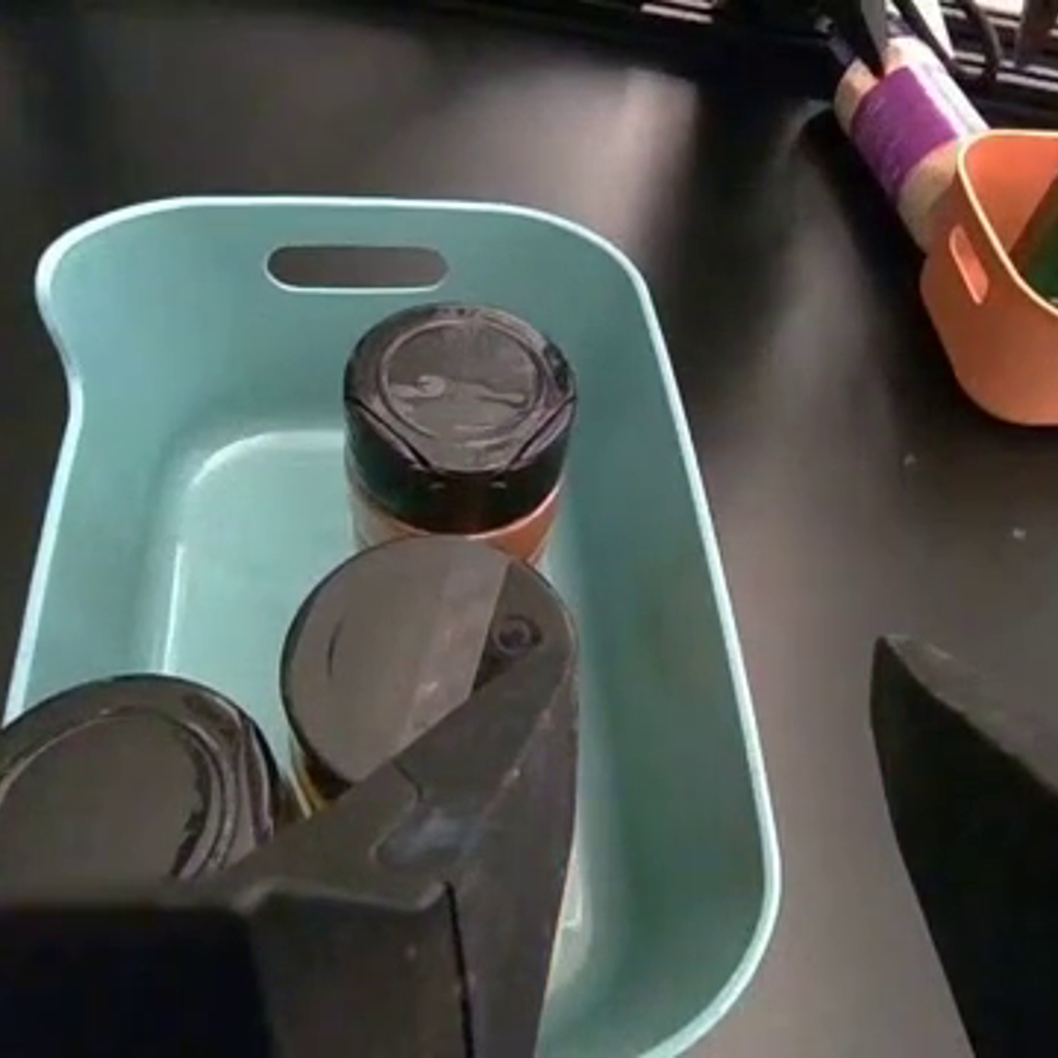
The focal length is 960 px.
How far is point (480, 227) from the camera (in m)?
0.262
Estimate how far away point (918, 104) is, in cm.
39.3
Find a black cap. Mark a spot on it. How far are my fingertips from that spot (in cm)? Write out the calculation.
Where the fingertips would meet: pixel (717, 693), depth ~ 10.9 cm
Black cap: pixel (459, 377), depth ~ 17.9 cm
Ahead = object depth - fingertip depth = 17.9 - 10.9 = 7.0 cm
Right of the fingertips ~ -4.1 cm
Down from the fingertips ~ -4.7 cm
Straight-line distance = sqrt(ahead**2 + right**2 + down**2) = sqrt(7.0**2 + (-4.1)**2 + (-4.7)**2) = 9.4 cm
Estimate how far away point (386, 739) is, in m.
0.138
